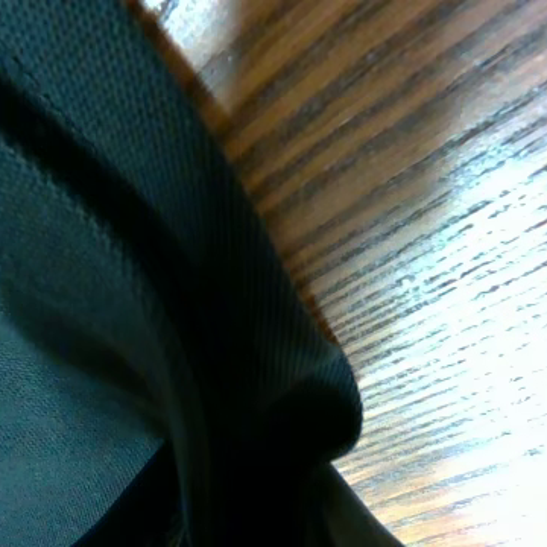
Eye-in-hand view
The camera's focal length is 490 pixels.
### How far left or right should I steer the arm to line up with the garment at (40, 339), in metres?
Left 0.031 metres.

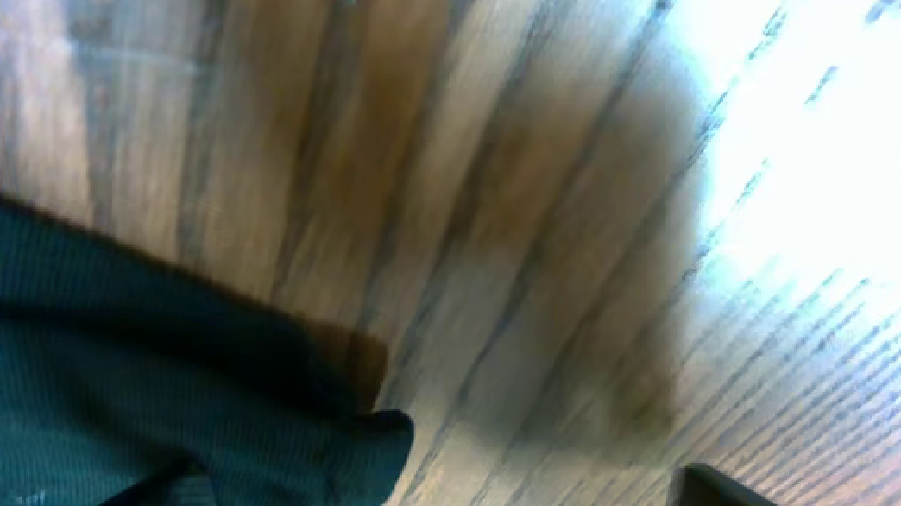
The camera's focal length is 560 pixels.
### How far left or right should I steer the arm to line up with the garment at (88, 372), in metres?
Left 0.049 metres.

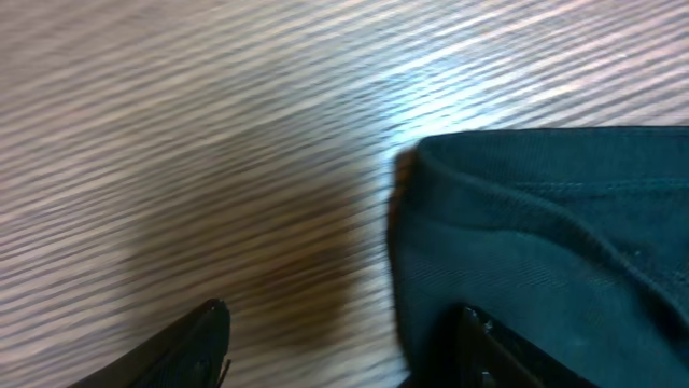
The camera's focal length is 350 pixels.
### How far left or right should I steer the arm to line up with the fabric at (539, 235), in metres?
Right 0.059 metres.

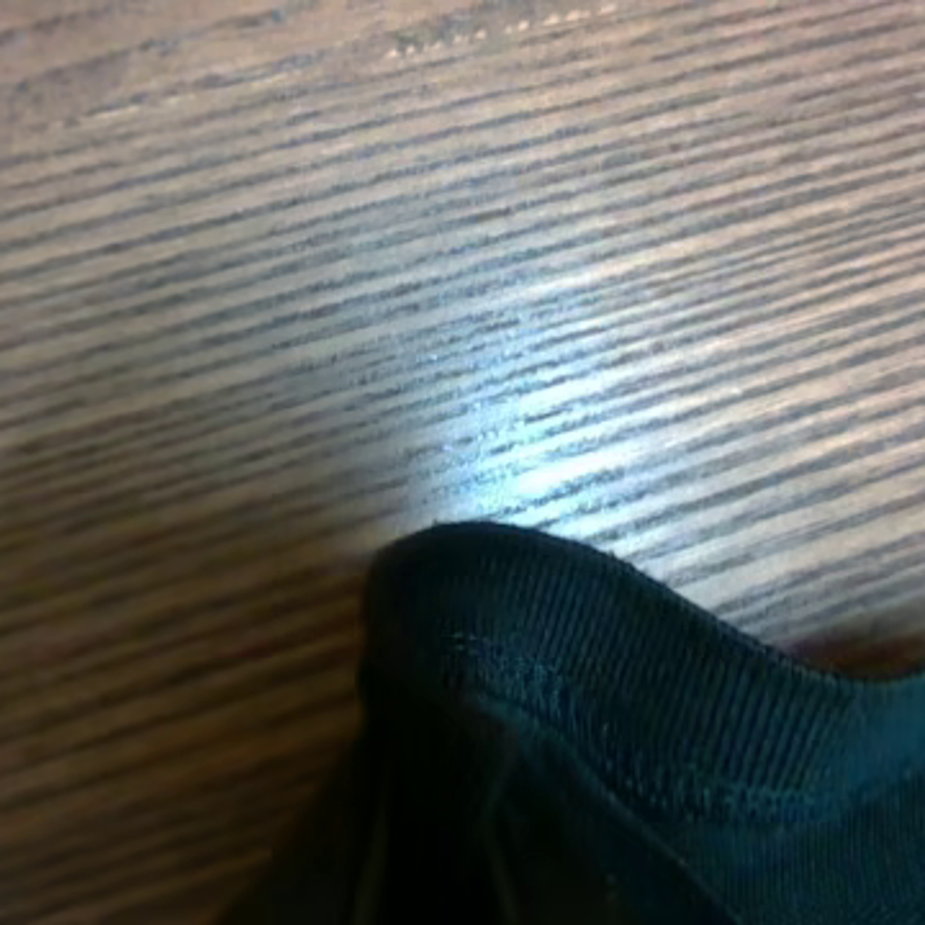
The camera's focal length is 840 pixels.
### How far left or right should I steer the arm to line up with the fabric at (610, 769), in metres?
Right 0.021 metres.

